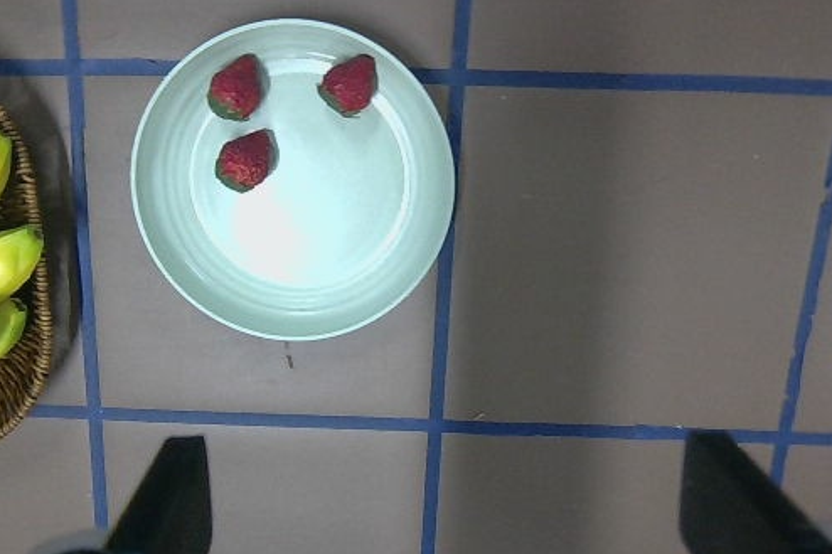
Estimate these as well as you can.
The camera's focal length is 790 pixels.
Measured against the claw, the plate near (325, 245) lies left.
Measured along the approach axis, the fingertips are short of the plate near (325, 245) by 34 centimetres.
